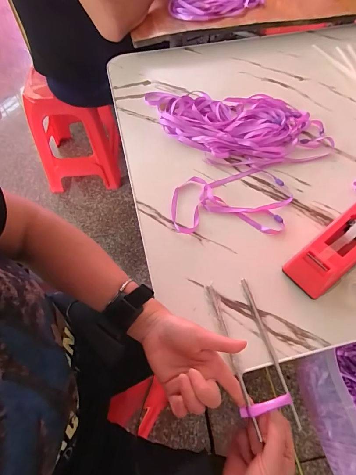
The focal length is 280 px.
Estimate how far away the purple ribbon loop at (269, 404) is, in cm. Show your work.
Opposite edges: (240, 414), (291, 399)
Actual span ~ 6.1 cm
Span in pixels = sqrt((291 - 240)**2 + (414 - 399)**2) = 53 px
Depth = focal length * actual span / span in pixels = 280 * 6.1 / 53 = 32.2 cm
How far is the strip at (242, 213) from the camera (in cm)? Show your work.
Opposite edges: (171, 200), (292, 199)
Actual span ~ 20.6 cm
Span in pixels = sqrt((292 - 171)**2 + (200 - 199)**2) = 121 px
Depth = focal length * actual span / span in pixels = 280 * 20.6 / 121 = 47.7 cm
